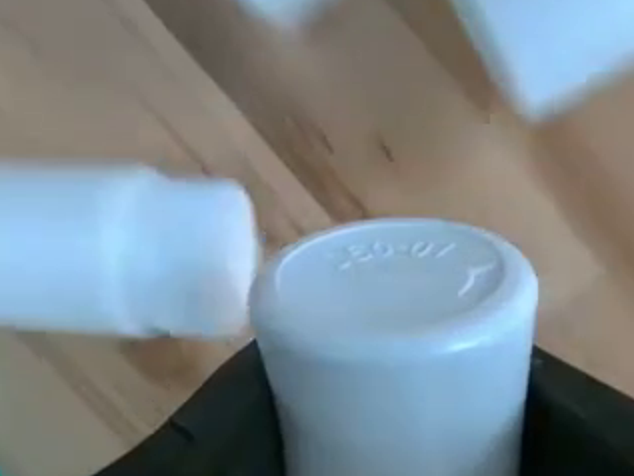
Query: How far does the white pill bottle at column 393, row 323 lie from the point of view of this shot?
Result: In camera coordinates, the white pill bottle at column 393, row 323 has a depth of 7.5 cm.
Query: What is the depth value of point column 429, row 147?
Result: Measured from the camera, point column 429, row 147 is 15.7 cm away.
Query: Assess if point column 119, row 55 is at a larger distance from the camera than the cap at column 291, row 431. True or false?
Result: true
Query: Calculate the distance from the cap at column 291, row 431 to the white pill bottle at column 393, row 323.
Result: The direct distance between the cap at column 291, row 431 and the white pill bottle at column 393, row 323 works out to 2.1 cm.
